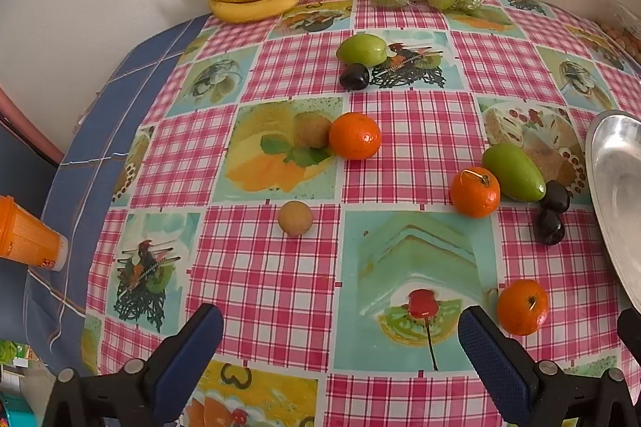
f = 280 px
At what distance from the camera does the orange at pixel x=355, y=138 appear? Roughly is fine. 21 centimetres
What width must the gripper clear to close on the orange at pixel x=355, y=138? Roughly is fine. 4 centimetres
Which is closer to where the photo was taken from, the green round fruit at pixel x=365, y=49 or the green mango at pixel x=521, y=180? the green mango
